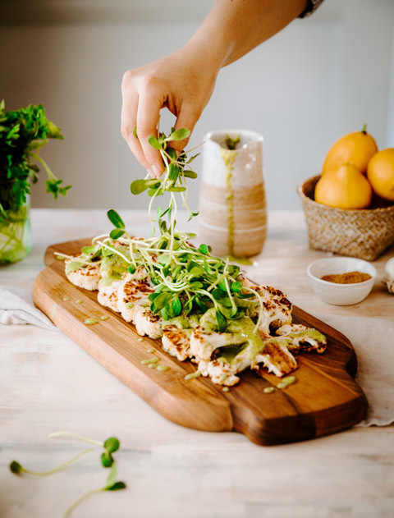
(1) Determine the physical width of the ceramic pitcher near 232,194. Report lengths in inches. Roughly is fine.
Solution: roughly 3 inches
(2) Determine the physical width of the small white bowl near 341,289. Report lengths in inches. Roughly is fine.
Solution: roughly 3 inches
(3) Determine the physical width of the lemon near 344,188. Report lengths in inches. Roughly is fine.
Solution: roughly 3 inches
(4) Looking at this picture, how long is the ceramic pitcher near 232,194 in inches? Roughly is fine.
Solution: It measures roughly 7 inches.
